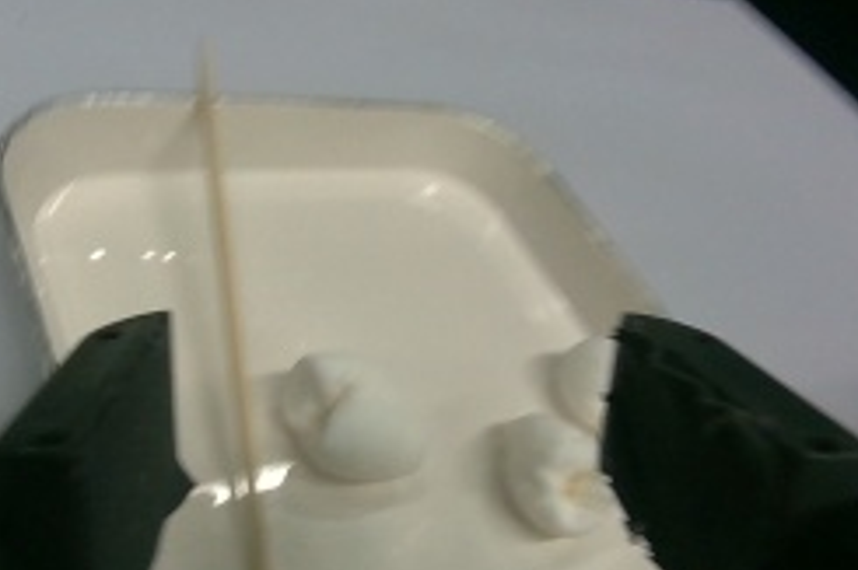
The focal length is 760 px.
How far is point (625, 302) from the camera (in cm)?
20.0
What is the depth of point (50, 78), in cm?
19.7
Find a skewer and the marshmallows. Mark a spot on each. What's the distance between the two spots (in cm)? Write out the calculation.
Skewer: at (229, 344), depth: about 16.3 cm
Marshmallows: at (351, 417), depth: about 14.5 cm
Gap across the image: about 2.9 cm
Depth gap = 16.3 - 14.5 = 1.8 cm
Distance = sqrt(gap across the image^2 + depth gap^2) = sqrt(2.9^2 + 1.8^2) = 3.4 cm
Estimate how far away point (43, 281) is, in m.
0.154
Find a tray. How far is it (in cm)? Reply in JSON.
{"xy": [54, 148], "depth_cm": 16.4}
